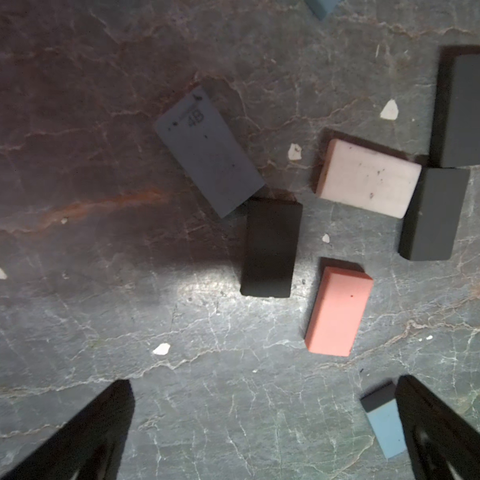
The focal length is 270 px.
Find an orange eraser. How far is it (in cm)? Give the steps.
Position in the image: (345, 285)
Edge pixels: (326, 354), (350, 270)
Apparent size = √((350 − 326)² + (354 − 270)²) = 87 px
Real size ≈ 4.6 cm
Depth = focal length × real size / apparent size = 270 × 4.6 / 87 = 14.3 cm
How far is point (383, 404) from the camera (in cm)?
16.6
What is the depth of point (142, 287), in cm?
13.2
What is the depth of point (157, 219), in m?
0.125
